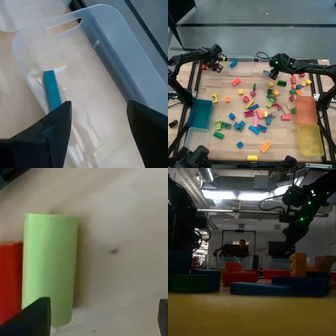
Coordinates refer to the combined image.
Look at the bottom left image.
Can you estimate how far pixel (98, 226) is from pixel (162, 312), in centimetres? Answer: About 7.0 centimetres
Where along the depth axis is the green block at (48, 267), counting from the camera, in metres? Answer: About 0.142 metres
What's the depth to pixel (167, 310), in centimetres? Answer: About 9.6 centimetres
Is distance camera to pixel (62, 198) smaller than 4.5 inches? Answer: No
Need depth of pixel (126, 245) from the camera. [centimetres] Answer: About 15.4 centimetres
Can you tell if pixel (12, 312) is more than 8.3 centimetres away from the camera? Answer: Yes
